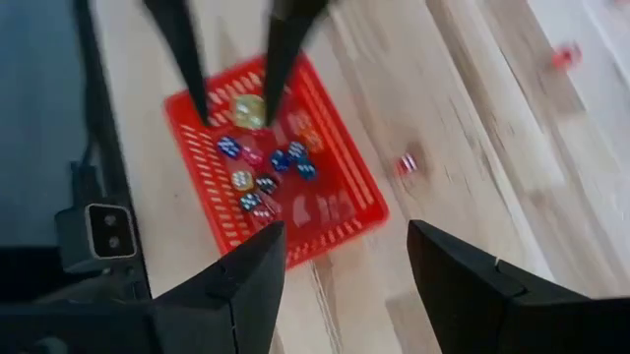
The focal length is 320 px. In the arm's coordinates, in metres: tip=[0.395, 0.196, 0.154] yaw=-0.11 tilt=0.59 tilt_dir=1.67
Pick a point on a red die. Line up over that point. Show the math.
Red die: at (252, 153)
Where the gripper would land: (359, 239)
Gap right in the image: about -0.089 m
Gap up in the image: about 0.072 m
Image right, in the arm's axes = (cos(yaw), sin(yaw)) = (cos(-0.11), sin(-0.11)) = (0.994, -0.110)
Image up, in the arm's axes = (-sin(yaw), cos(yaw)) = (0.110, 0.994)
Move = gap right * image right + gap up * image up = -0.089 * (0.994, -0.110) + 0.072 * (0.110, 0.994) = (-0.081, 0.081) m
New position = tip + move = (0.395, 0.196) + (-0.081, 0.081) = (0.314, 0.277) m
Distance to move = sqrt((-0.081)^2 + 0.081^2) = 0.115 m
Lined up to begin with (within 0.02 m)? 0.115 >= 0.02, so no
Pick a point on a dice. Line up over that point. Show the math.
Dice: at (228, 146)
Where the gripper would land: (359, 239)
Gap right in the image: about -0.110 m
Gap up in the image: about 0.078 m
Image right, in the arm's axes = (cos(yaw), sin(yaw)) = (cos(-0.11), sin(-0.11)) = (0.994, -0.110)
Image up, in the arm's axes = (-sin(yaw), cos(yaw)) = (0.110, 0.994)
Move = gap right * image right + gap up * image up = -0.110 * (0.994, -0.110) + 0.078 * (0.110, 0.994) = (-0.101, 0.090) m
New position = tip + move = (0.395, 0.196) + (-0.101, 0.090) = (0.294, 0.286) m
Distance to move = sqrt((-0.101)^2 + 0.090^2) = 0.135 m
Lined up to begin with (within 0.02 m)? 0.135 >= 0.02, so no
